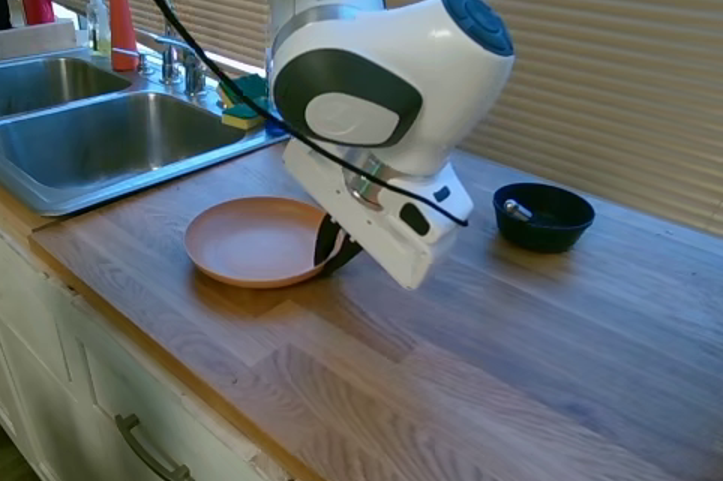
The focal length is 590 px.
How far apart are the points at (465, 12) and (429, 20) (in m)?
0.025
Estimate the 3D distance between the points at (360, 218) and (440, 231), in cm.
9.6
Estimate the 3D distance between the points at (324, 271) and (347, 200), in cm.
11.6
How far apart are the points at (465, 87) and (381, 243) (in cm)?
19.0
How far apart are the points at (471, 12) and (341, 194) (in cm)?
22.0
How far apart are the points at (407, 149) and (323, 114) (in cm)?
8.8
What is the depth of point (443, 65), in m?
0.417
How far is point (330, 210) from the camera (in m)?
0.605
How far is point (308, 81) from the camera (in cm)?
41.3
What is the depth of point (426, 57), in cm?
41.5
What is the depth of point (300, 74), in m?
0.414
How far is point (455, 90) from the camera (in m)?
0.429
